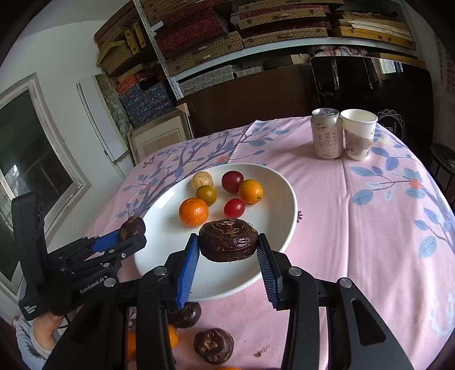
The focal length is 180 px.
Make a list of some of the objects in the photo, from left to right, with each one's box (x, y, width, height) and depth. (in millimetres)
- wooden picture frame: [128, 104, 65, 61], 1168 mm
- white plate: [134, 163, 163, 138], 238 mm
- patterned storage box: [166, 32, 77, 44], 767 mm
- beige round fruit: [191, 171, 23, 19], 320 mm
- beige round fruit: [196, 185, 21, 21], 288 mm
- red round fruit: [222, 171, 22, 23], 291 mm
- red round fruit: [224, 198, 21, 20], 252 mm
- pink beverage can: [311, 108, 32, 51], 259 mm
- white paper cup: [340, 109, 38, 52], 216 mm

